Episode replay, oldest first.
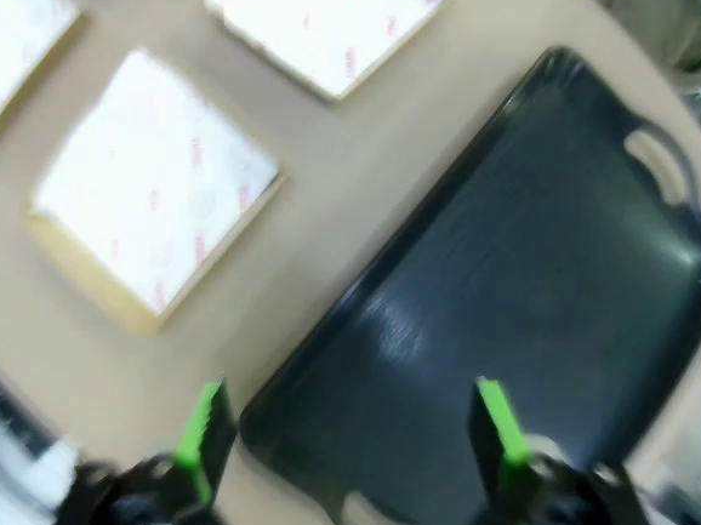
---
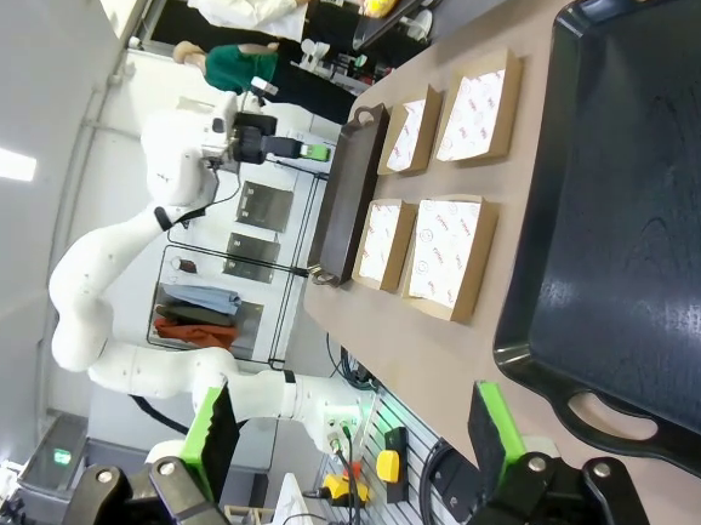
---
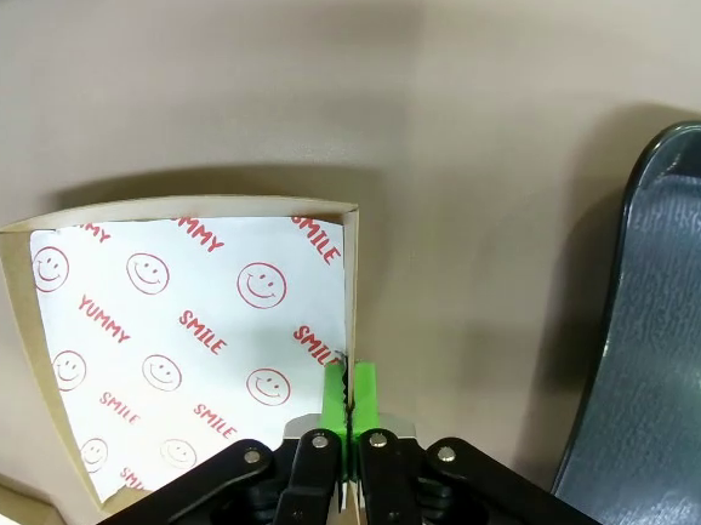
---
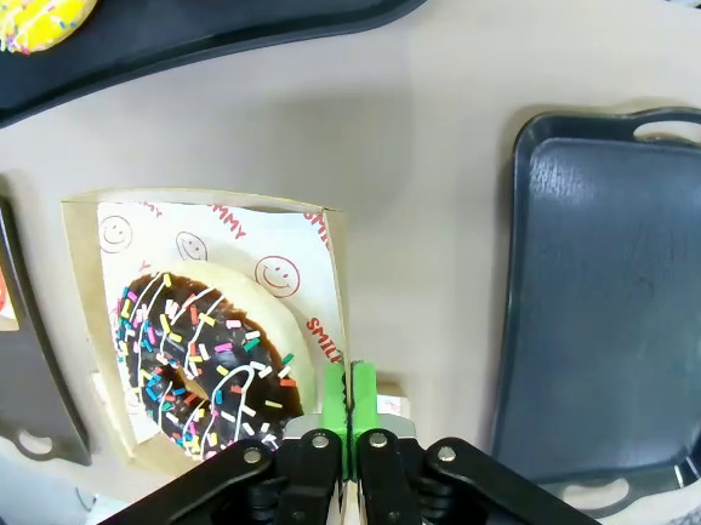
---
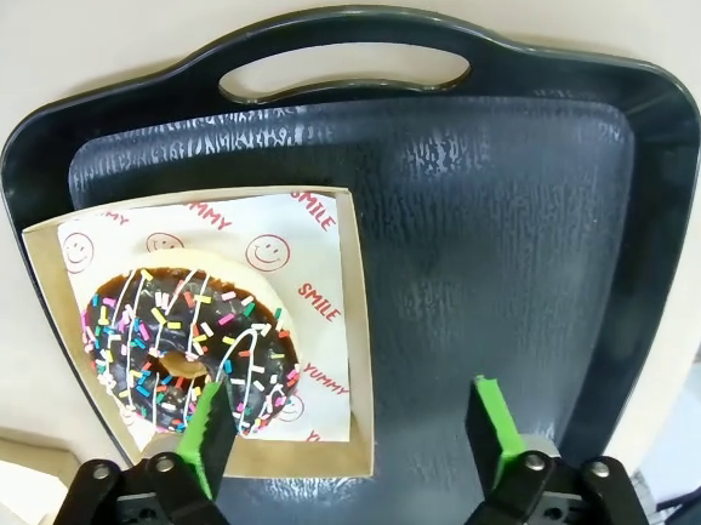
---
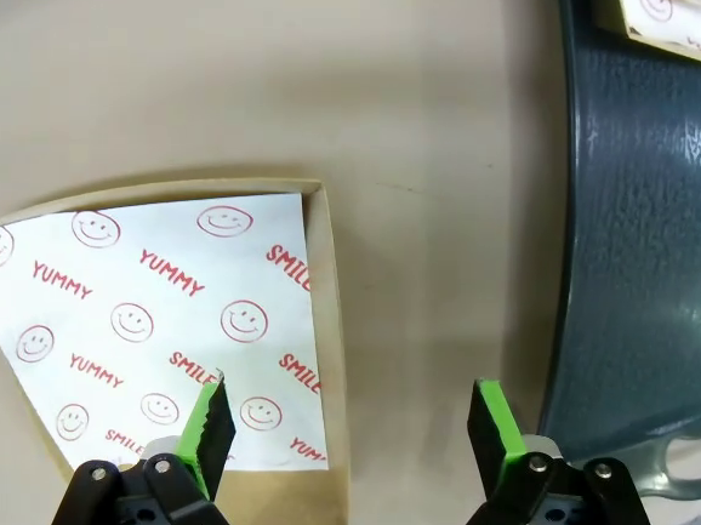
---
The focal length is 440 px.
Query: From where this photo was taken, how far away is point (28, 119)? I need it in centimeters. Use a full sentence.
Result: Point (28, 119) sits 13.0 centimeters from the camera.
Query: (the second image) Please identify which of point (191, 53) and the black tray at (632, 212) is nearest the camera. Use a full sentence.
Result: Out of point (191, 53) and the black tray at (632, 212), closest to the camera is the black tray at (632, 212).
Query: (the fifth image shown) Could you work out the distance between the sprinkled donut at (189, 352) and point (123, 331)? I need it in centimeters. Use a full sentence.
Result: Taking depth into account, the sprinkled donut at (189, 352) and point (123, 331) are 2.8 centimeters apart.
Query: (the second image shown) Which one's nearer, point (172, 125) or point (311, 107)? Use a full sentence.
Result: Comparing point (172, 125) and point (311, 107), the smaller distance from the camera belongs to point (172, 125).
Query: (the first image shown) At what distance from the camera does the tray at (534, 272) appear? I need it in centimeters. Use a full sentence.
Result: The tray at (534, 272) has a depth from the camera of 30.1 centimeters.
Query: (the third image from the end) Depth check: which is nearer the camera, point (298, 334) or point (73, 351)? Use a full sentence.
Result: Of point (73, 351) and point (298, 334), the one nearer the lens is point (298, 334).
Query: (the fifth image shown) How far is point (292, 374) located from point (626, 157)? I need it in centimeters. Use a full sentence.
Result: distance from point (292, 374) to point (626, 157) is roughly 16.7 centimeters
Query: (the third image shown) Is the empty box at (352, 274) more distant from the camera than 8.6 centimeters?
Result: yes
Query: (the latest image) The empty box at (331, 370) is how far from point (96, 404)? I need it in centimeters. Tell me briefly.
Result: Straight-line distance, point (96, 404) to the empty box at (331, 370): 10.3 centimeters.
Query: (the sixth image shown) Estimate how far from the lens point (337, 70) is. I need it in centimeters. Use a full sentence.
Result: The estimated depth of point (337, 70) from the camera is 13.2 centimeters.
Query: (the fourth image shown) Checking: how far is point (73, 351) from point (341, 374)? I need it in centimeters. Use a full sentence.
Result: Point (341, 374) lies at a distance from point (73, 351) of about 43.8 centimeters.
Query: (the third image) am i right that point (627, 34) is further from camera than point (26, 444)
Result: no
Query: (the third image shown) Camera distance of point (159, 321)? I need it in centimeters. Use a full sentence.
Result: In camera coordinates, point (159, 321) has a depth of 15.4 centimeters.
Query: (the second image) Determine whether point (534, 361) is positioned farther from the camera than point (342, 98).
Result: no
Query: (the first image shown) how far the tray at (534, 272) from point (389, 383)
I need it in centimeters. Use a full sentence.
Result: The 3D distance between the tray at (534, 272) and point (389, 383) comes to 13.1 centimeters.
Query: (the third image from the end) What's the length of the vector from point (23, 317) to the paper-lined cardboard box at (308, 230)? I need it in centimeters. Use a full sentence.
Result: A string stretched from point (23, 317) to the paper-lined cardboard box at (308, 230) would measure 44.8 centimeters.
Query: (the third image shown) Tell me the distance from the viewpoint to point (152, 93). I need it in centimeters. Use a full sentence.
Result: The depth of point (152, 93) is 13.0 centimeters.
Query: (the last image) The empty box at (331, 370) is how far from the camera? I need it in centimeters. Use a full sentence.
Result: From the lens, the empty box at (331, 370) is about 16.0 centimeters away.
